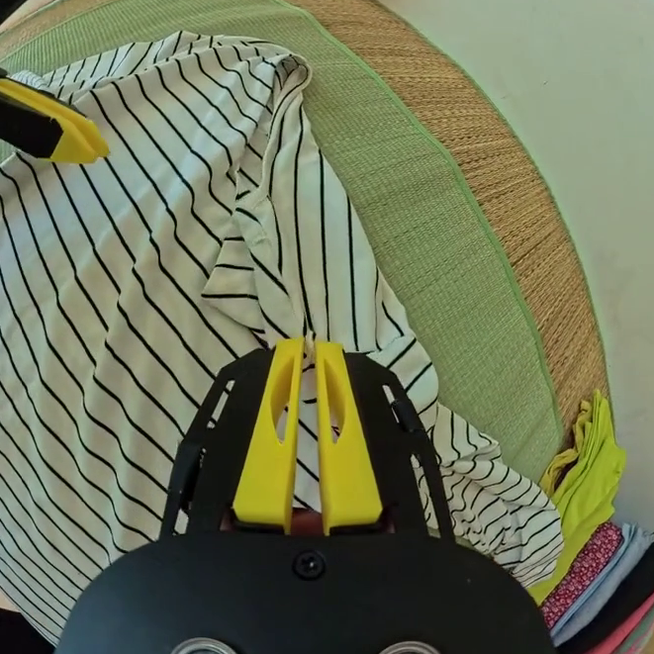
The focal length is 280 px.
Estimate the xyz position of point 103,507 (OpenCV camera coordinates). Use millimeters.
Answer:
(-168, 133, 137)

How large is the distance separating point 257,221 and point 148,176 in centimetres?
10.6

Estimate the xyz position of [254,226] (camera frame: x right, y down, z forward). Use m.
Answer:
(-0.055, -0.078, 0.202)

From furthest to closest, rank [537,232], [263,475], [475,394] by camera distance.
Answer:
[537,232], [475,394], [263,475]

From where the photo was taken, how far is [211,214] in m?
0.198

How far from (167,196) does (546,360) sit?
47.3cm

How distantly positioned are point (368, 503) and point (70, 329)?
0.222 metres

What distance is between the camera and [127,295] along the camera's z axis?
16.8 cm

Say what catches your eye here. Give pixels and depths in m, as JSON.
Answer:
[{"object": "green mat", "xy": [417, 225], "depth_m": 0.262}]

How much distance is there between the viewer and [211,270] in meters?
0.192

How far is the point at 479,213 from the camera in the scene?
0.296 metres

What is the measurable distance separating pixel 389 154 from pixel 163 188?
224 millimetres

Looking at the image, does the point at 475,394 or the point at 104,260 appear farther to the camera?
the point at 475,394

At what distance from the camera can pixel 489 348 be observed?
278 millimetres

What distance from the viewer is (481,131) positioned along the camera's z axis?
331 millimetres

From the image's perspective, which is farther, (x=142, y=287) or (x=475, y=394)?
(x=475, y=394)

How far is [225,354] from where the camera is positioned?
188mm

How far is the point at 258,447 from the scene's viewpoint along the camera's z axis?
0.228ft
